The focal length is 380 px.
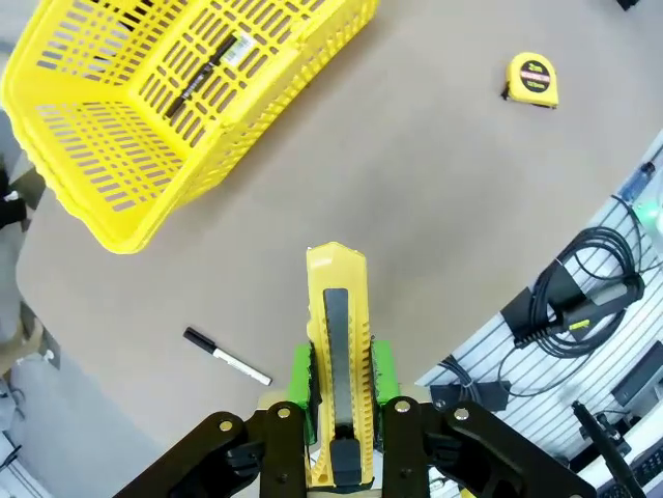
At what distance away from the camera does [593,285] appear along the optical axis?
0.535m

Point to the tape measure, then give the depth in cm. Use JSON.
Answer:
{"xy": [530, 81], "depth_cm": 33.8}

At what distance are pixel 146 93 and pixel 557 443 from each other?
3.171 feet

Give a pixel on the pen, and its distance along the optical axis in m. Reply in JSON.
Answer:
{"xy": [202, 74], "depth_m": 0.390}

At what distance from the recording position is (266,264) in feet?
1.477

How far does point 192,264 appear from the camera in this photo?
46.4 centimetres

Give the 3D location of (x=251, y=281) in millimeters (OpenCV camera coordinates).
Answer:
(-98, 36, 458)

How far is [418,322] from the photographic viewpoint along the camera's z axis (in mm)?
443

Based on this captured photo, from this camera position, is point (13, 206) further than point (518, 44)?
Yes

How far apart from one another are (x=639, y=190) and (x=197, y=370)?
775 mm

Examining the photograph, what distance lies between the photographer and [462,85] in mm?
370

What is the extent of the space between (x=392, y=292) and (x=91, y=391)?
208.5cm

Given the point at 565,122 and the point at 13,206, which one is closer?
the point at 565,122

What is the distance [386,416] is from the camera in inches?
3.93

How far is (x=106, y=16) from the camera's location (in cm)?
28.7

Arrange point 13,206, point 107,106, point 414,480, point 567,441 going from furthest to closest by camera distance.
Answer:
point 13,206 → point 567,441 → point 107,106 → point 414,480

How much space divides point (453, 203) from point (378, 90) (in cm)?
15.1

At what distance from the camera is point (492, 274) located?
1.368 feet

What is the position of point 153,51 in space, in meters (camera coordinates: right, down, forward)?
(-0.222, -0.253, 0.389)

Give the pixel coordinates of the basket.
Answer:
(260, 103)
